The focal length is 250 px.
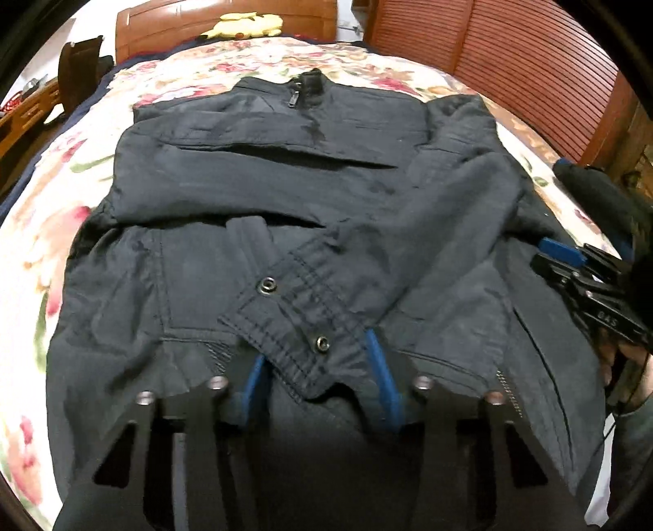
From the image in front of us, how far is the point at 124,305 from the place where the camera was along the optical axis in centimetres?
11.3

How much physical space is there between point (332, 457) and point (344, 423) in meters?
0.017

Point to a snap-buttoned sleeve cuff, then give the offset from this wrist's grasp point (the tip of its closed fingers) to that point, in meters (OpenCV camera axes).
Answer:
(294, 322), offset (-0.011, -0.014, -0.021)

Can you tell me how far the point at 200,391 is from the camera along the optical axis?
0.240ft

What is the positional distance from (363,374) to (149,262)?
143mm

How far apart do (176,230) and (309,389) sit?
13.3cm

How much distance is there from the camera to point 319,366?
0.348 feet

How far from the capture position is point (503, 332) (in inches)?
4.50

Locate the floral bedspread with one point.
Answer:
[49,244]

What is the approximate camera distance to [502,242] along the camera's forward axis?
17.1 cm

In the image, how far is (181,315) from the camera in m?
0.119

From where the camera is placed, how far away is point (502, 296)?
123mm

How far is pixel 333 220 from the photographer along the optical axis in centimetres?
16.5

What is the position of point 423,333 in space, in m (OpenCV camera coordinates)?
(0.053, 0.031, 0.122)

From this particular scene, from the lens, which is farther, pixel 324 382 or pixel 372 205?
pixel 372 205

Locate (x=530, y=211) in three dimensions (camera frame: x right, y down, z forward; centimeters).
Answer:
(20.3, -6.1, 17.6)

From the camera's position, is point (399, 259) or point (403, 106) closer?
point (399, 259)

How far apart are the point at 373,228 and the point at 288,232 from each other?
0.056m

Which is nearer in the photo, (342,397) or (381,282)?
(342,397)

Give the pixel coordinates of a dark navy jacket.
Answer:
(285, 184)
